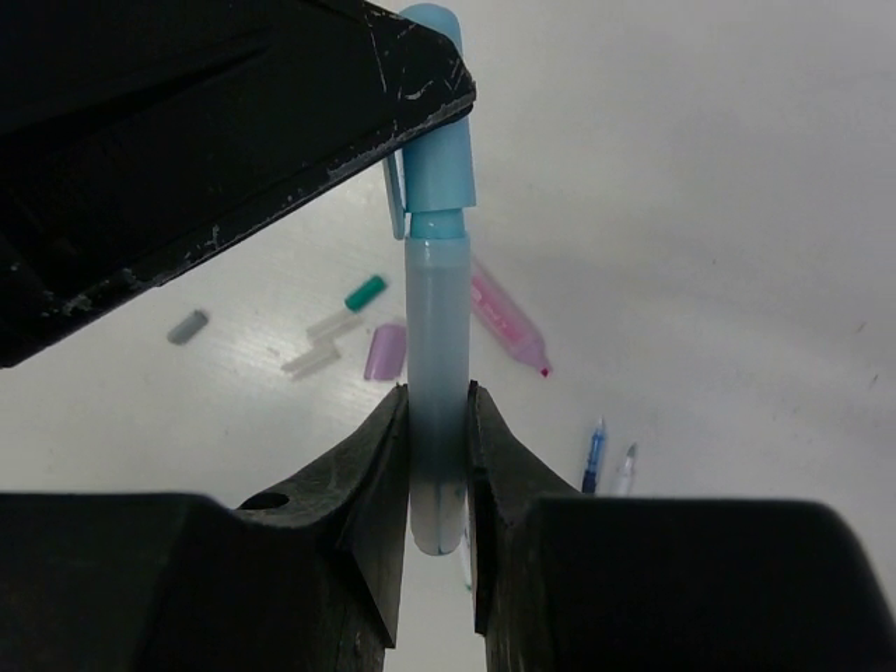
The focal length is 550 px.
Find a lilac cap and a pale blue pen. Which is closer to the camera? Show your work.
Lilac cap: at (389, 336), depth ≈ 39.7 cm
Pale blue pen: at (437, 161), depth ≈ 11.3 cm
Compare the depths: 11.3 < 39.7
Closer to the camera: pale blue pen
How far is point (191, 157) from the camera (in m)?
0.082
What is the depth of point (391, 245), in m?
0.395
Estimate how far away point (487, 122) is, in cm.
37.7
